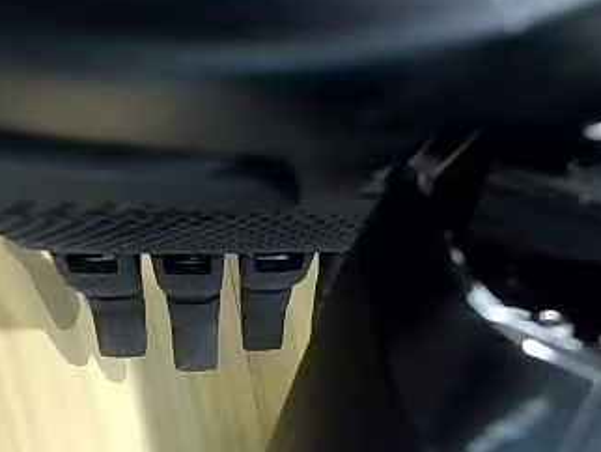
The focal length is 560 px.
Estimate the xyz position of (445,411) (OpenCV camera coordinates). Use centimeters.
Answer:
(1.2, 1.6, 4.6)

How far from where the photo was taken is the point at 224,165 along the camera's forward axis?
0.07 metres

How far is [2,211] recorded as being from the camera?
7.4 cm

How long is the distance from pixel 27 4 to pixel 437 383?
0.153ft

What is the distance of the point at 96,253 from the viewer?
0.10m

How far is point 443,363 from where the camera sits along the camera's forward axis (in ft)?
0.15

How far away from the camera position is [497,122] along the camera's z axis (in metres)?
0.06

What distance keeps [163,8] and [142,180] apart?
2.1 cm

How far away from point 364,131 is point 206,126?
16 mm

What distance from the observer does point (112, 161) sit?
0.207ft

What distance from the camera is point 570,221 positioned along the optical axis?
0.178ft

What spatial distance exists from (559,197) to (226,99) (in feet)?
0.10

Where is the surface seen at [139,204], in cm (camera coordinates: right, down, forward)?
(-2.1, -0.3, 7.3)

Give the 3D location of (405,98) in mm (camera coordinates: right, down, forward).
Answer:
(10, -12, 58)

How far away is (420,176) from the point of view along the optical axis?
0.197 feet

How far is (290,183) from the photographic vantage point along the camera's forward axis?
0.07m

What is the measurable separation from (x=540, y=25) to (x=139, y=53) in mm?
35
